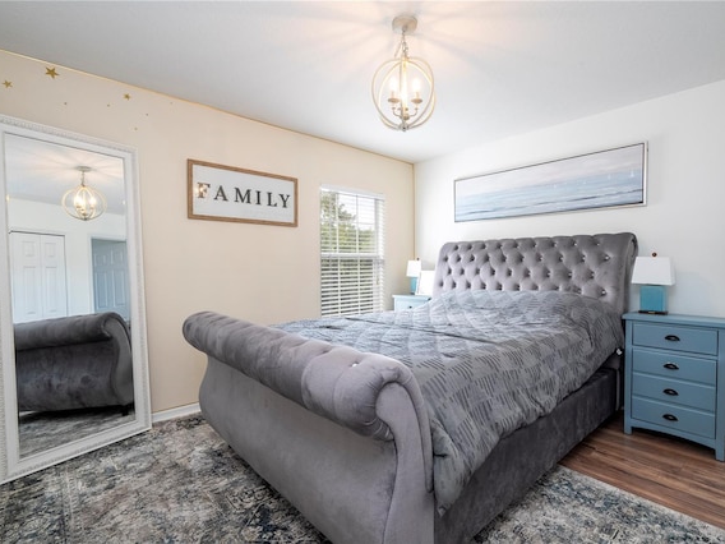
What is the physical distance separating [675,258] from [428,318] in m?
1.93

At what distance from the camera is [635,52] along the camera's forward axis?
2.25 m

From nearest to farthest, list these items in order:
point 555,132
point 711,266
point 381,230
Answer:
point 711,266, point 555,132, point 381,230

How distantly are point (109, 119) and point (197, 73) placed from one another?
29.0 inches

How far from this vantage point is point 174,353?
3.00 m

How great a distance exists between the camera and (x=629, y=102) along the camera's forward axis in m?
2.93

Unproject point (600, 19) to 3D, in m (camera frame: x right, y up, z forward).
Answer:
(1.27, 1.35, 1.97)

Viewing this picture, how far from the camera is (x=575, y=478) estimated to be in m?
2.01

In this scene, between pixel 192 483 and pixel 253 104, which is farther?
pixel 253 104

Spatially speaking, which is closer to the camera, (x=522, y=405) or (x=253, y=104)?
(x=522, y=405)

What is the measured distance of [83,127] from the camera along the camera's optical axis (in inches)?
103

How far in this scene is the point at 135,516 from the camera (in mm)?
1793

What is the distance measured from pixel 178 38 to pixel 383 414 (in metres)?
2.36

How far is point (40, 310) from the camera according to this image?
2.31 m

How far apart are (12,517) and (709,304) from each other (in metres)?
4.30

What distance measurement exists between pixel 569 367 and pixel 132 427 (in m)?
2.90

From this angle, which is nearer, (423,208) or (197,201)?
(197,201)

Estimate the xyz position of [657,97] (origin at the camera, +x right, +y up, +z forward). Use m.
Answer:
(2.28, 1.34, 2.83)

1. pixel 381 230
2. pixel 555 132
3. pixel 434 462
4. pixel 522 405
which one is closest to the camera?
pixel 434 462

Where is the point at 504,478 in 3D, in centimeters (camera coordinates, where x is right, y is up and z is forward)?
(63, -91, 163)

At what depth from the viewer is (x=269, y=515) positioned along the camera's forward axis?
1780 mm

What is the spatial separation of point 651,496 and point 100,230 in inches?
141

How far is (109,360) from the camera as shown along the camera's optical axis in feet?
8.58
